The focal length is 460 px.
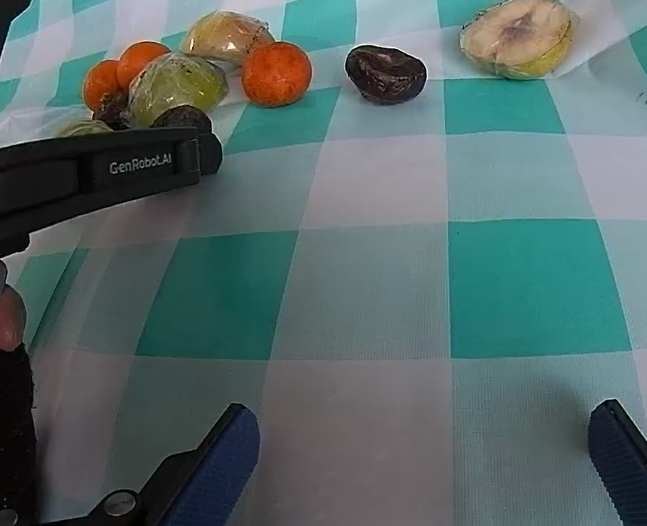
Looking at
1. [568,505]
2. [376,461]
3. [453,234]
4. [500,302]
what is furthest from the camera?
[453,234]

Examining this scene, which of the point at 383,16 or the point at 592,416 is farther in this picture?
the point at 383,16

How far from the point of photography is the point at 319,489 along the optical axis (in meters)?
0.11

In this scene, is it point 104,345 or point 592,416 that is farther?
point 104,345

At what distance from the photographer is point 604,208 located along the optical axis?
0.15 m

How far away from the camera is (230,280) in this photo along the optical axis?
173 mm

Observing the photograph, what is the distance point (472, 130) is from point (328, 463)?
0.514 feet

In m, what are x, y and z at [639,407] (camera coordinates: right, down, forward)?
(0.087, 0.041, 0.102)

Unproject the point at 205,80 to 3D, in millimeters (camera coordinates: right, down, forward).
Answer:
(-77, -111, 260)

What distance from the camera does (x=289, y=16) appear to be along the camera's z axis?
1.018ft

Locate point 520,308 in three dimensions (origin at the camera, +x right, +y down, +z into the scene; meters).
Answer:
(0.061, 0.014, 0.134)

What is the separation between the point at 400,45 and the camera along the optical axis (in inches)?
10.47

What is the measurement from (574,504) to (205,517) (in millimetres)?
90

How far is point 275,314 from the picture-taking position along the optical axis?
15.7 cm

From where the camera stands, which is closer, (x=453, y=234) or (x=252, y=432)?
(x=252, y=432)

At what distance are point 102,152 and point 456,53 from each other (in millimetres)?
216

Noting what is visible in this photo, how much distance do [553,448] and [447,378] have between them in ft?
0.12

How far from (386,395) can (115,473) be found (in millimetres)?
96

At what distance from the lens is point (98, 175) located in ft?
0.36

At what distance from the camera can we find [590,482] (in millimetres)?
94

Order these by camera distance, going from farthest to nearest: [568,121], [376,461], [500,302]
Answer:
[568,121] > [500,302] > [376,461]

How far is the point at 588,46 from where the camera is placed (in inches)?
7.73

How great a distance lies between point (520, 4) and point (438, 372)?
21.2 centimetres
